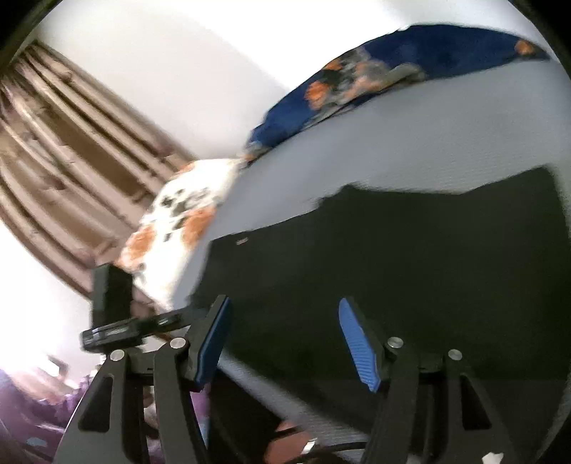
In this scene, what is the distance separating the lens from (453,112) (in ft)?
0.703

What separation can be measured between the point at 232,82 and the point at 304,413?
2.903ft

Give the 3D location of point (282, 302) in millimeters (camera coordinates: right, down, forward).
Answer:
(-6, 68, 236)

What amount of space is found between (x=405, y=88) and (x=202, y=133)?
90.5 cm

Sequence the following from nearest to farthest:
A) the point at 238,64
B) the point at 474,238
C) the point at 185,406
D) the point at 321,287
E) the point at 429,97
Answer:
the point at 185,406, the point at 474,238, the point at 321,287, the point at 429,97, the point at 238,64

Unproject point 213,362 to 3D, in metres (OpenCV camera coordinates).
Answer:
(-0.030, 0.049, 0.075)

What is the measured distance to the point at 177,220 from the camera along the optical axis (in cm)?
75.3

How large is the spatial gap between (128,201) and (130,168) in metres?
0.172

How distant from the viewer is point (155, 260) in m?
0.688

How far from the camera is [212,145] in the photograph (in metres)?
0.985

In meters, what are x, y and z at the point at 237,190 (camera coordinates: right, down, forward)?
(-0.167, -0.164, 0.709)

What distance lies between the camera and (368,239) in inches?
8.15

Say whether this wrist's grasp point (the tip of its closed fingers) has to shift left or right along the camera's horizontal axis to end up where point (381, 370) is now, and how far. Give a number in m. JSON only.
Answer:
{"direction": "right", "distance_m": 0.030}

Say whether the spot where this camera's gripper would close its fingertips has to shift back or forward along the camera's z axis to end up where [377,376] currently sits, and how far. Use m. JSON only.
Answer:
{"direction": "back", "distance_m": 0.071}

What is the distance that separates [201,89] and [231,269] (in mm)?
776

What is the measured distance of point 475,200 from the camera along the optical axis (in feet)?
0.458

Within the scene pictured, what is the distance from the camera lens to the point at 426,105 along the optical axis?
0.876 feet

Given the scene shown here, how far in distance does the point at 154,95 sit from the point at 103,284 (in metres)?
1.037

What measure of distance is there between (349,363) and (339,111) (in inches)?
22.62

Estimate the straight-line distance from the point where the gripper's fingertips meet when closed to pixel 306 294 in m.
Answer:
0.095

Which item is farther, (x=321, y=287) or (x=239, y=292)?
(x=239, y=292)

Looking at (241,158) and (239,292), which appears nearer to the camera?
(239,292)

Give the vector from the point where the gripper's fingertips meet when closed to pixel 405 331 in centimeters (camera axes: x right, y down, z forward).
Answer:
(8.4, 3.0, 0.3)

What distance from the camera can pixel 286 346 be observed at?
0.650 feet

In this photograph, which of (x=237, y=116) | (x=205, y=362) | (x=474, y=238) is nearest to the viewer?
(x=205, y=362)

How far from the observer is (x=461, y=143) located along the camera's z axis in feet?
0.596

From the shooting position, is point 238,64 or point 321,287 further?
point 238,64
